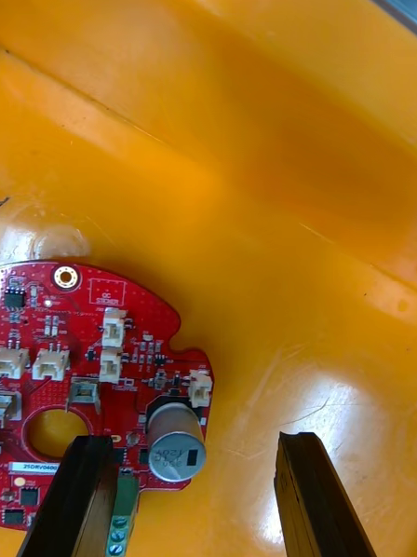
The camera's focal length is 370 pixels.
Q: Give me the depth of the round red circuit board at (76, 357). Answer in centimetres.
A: Roughly 10.6 centimeters.
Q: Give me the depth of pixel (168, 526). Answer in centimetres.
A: Roughly 12.9 centimeters.
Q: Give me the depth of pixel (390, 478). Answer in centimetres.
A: Roughly 14.3 centimeters.
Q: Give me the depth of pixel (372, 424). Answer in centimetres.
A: Roughly 13.9 centimeters.
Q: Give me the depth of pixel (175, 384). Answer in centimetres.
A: Roughly 11.3 centimeters.
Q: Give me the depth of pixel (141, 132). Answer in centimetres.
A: Roughly 11.3 centimeters.
